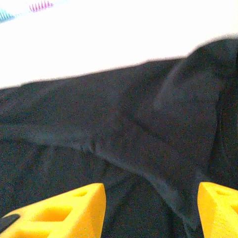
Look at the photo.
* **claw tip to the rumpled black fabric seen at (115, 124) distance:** 209 mm
